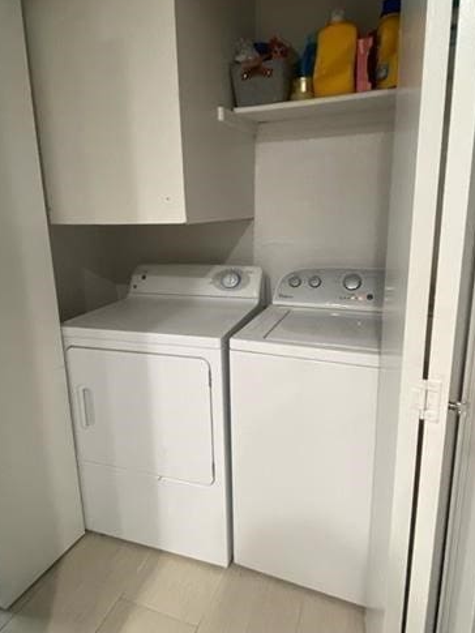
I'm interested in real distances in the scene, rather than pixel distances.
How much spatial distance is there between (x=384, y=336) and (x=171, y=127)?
1.00 m

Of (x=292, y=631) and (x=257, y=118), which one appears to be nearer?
(x=292, y=631)

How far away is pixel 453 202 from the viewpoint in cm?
73

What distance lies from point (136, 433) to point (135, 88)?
1.32m

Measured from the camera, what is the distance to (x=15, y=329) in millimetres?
1530

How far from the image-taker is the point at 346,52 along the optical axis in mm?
1560

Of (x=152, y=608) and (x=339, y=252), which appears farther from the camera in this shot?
(x=339, y=252)

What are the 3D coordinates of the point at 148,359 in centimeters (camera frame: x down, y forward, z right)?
(16, 162, -35)

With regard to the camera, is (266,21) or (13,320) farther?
(266,21)

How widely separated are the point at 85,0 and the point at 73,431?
1.69m

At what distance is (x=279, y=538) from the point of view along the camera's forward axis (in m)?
1.66

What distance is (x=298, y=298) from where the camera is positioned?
1.92 meters

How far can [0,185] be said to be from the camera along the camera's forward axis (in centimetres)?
142

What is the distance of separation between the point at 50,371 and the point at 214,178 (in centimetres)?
104

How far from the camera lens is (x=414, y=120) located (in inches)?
32.2

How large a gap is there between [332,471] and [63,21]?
187cm

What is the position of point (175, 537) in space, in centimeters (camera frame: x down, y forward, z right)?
(94, 183, -27)

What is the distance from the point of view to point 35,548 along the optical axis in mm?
1717

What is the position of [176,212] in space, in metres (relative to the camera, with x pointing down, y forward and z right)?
(-0.38, 1.50, -0.22)

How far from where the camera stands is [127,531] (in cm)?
190

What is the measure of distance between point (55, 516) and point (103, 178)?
143cm
